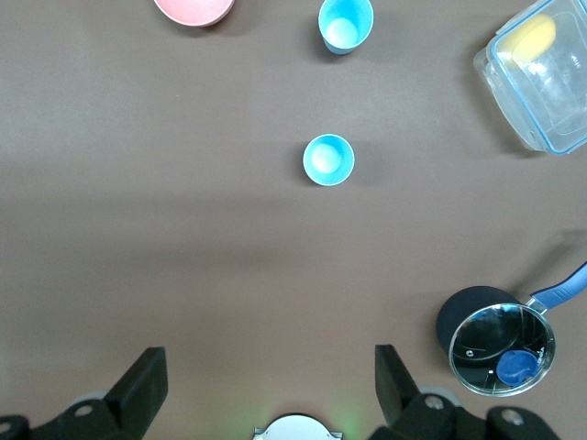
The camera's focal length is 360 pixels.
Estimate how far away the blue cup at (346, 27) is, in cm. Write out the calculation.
Physical span ≈ 7.9 cm
Edges: (319, 27), (371, 27)
Apparent span = 371 − 319 = 52 px
Depth = focal length × physical span / apparent span = 360 × 7.9 / 52 = 54.7 cm
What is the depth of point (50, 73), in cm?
61.1
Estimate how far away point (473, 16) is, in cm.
55.8
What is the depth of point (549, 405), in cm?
69.3
